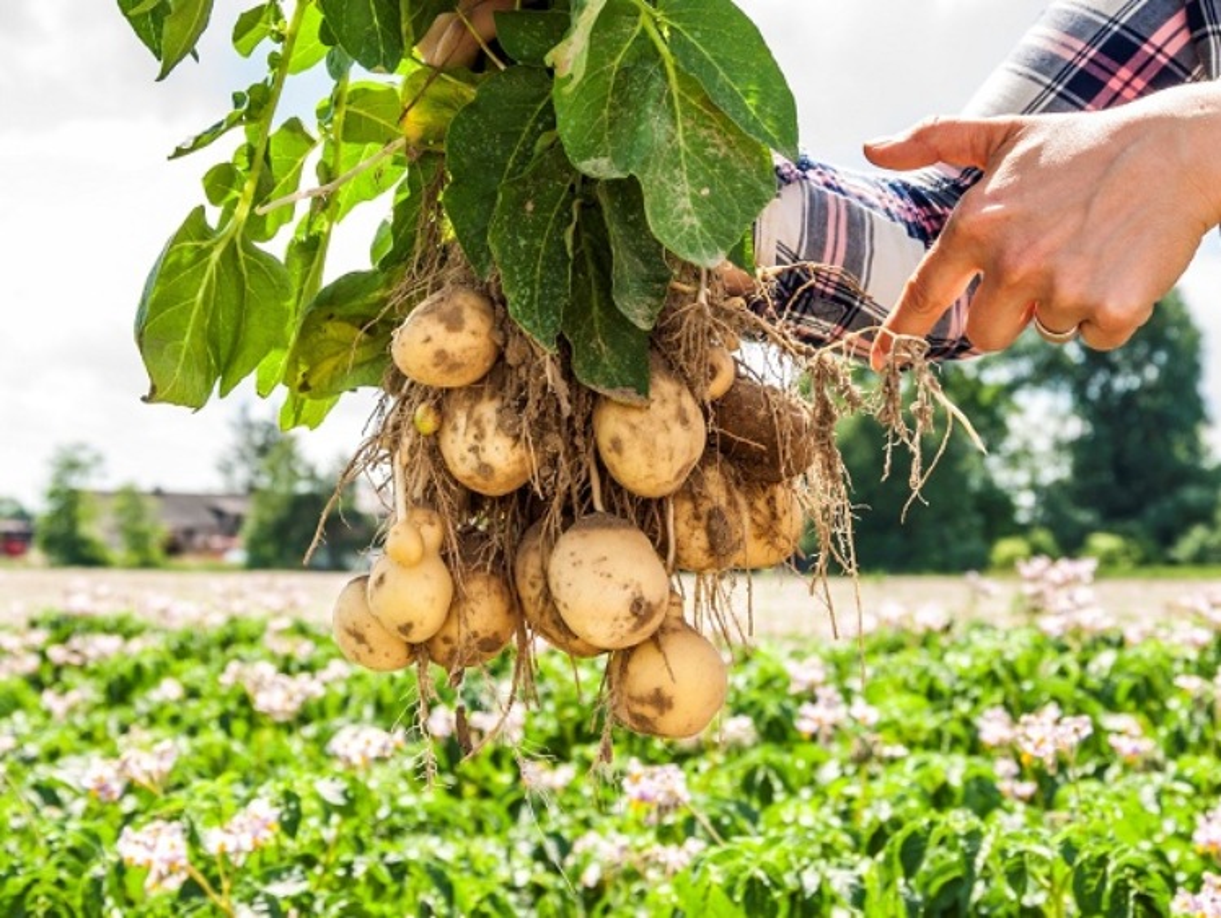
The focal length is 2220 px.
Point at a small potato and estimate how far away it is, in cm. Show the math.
Position in the image: (651, 436)
Opposite edges: (633, 493), (672, 372)
Size in pixels = sqrt((672 - 633)^2 + (493 - 372)^2) = 127 px
Physical size ≈ 5.5 cm
Depth = focal length * physical size / size in pixels = 2220 * 5.5 / 127 = 96.1 cm
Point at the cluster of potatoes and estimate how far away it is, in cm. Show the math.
Position in the image: (599, 548)
Opposite edges: (348, 584), (797, 506)
Size in pixels = sqrt((797 - 348)^2 + (584 - 506)^2) = 456 px
Physical size ≈ 19.8 cm
Depth = focal length * physical size / size in pixels = 2220 * 19.8 / 456 = 96.4 cm
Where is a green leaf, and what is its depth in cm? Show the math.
Position in the image: (494, 152)
Opposite edges: (462, 247), (524, 67)
Size in pixels = sqrt((524 - 462)^2 + (247 - 67)^2) = 190 px
Physical size ≈ 8.2 cm
Depth = focal length * physical size / size in pixels = 2220 * 8.2 / 190 = 95.8 cm
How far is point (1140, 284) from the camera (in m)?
0.955
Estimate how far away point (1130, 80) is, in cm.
100.4
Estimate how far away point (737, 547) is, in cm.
96.6
